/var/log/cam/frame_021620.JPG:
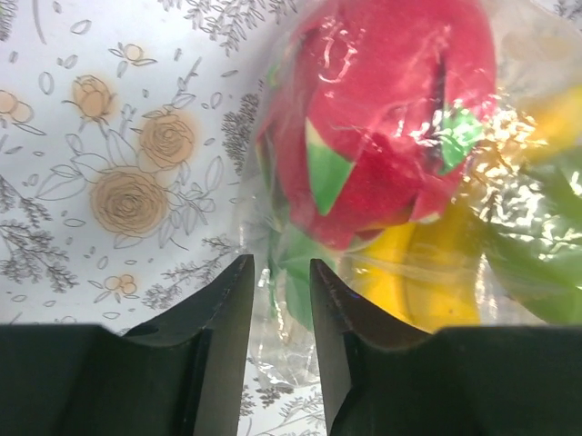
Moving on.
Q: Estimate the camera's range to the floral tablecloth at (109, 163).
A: 18.6 centimeters
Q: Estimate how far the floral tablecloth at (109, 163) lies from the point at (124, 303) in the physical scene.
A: 8.7 centimeters
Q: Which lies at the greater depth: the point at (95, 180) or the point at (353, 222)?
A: the point at (95, 180)
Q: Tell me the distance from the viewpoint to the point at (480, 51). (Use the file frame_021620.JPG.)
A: 11.8 centimeters
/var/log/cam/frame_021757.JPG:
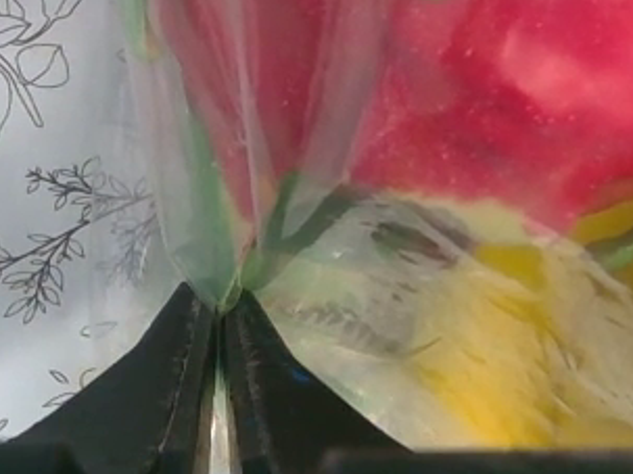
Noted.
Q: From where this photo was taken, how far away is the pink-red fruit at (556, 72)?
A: 15.6 centimeters
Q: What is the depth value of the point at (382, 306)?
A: 17.1 centimeters
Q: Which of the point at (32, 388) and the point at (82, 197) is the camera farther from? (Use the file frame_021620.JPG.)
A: the point at (82, 197)
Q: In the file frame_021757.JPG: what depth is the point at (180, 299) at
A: 13.2 centimeters
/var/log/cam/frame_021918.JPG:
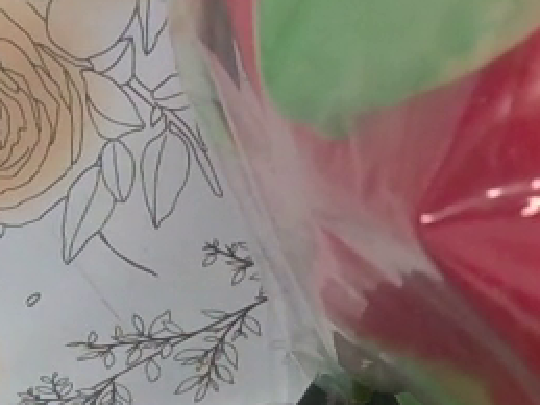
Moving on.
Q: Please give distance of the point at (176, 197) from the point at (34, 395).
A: 5.1 centimeters
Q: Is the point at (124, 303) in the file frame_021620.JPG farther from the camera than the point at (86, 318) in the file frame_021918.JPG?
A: yep
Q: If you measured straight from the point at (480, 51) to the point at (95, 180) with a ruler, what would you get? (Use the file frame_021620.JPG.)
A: 18.2 centimeters
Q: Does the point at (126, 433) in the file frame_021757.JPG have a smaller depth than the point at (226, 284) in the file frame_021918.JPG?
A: yep
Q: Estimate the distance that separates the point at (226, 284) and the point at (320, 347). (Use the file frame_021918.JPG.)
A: 2.3 centimeters
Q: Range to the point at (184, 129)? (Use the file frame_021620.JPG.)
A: 18.8 centimeters
